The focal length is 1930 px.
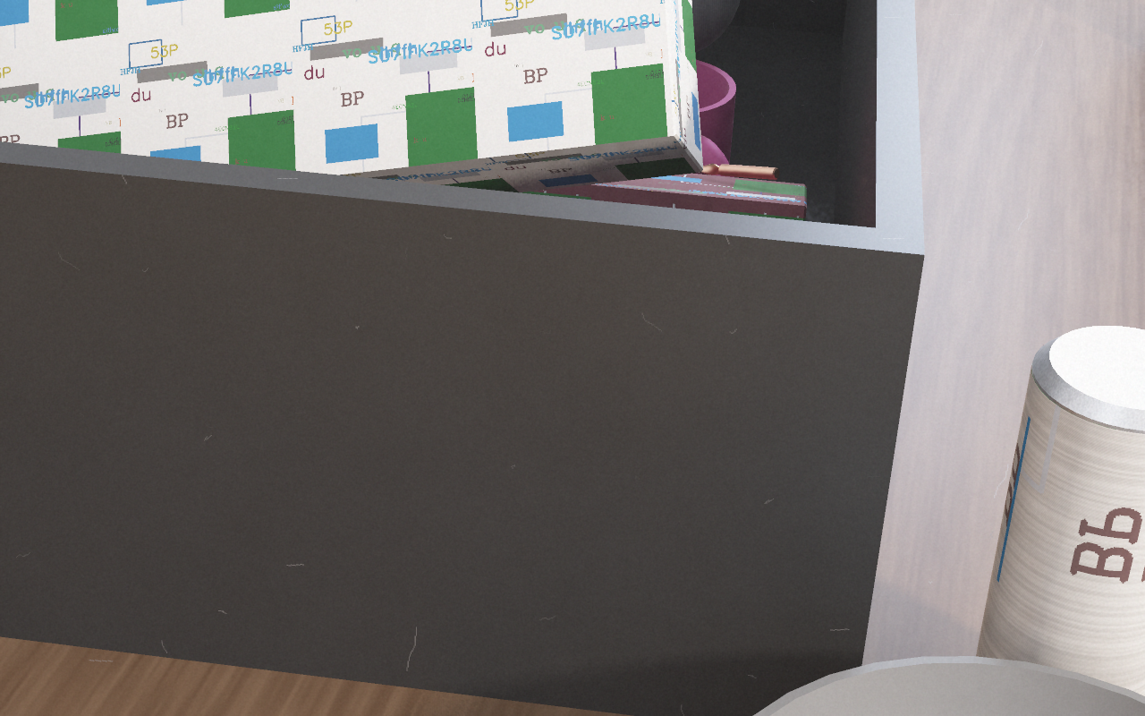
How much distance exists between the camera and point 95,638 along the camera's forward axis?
24.24 inches

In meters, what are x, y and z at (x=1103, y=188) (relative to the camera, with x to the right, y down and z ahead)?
(0.259, -0.083, 0.942)

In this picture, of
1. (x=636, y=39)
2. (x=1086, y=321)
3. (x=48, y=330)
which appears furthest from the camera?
(x=1086, y=321)

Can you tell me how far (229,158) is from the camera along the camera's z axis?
666 millimetres

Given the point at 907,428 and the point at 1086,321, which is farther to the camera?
the point at 1086,321

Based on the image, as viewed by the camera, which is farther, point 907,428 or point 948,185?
point 948,185

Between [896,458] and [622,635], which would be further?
[896,458]

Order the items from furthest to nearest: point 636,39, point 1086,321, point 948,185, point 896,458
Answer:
point 948,185, point 1086,321, point 896,458, point 636,39

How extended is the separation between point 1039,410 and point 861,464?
51 millimetres

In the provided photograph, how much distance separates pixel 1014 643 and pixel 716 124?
0.317 m

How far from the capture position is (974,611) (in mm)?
653

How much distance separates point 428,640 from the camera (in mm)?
597

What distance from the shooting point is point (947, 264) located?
2.846 ft

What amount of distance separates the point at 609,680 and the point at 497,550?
0.057m

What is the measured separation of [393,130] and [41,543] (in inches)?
7.03

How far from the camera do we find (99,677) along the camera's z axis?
606 mm

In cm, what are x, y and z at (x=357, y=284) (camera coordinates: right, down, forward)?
(-6.0, -2.0, 53.5)

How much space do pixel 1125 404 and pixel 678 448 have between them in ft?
0.403

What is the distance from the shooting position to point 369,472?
567 mm

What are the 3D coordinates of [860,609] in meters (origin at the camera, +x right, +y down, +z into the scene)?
(0.085, 0.074, 0.568)

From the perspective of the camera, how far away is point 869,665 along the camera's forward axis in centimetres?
53.7

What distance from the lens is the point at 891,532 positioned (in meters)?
0.690

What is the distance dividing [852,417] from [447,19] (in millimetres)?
214
